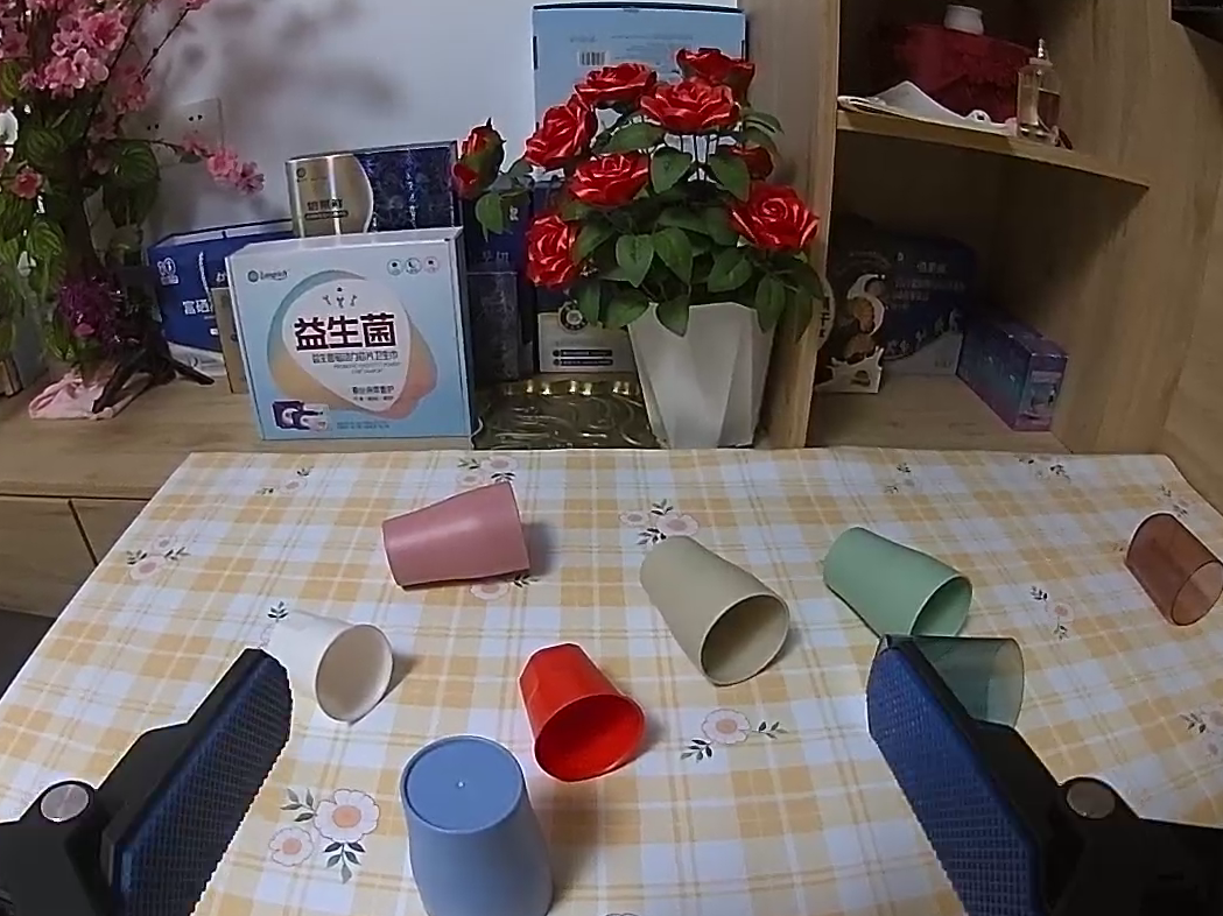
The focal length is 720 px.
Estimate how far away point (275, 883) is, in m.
0.318
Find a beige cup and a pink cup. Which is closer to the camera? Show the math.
Beige cup: at (686, 583), depth ≈ 47.3 cm
Pink cup: at (465, 541), depth ≈ 53.1 cm
Comparison: 47.3 < 53.1
Closer: beige cup
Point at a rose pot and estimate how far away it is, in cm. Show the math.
Position in the image: (705, 382)
Opposite edges: (640, 379), (766, 372)
Size in the image = sqrt((766 - 640)^2 + (379 - 372)^2) = 126 px
True size ≈ 13.4 cm
Distance from the camera = focal length * true size / size in the image = 720 * 13.4 / 126 = 76.6 cm
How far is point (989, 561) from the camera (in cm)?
56.5
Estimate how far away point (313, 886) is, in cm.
31.9
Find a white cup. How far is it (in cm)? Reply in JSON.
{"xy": [343, 661], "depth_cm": 42.5}
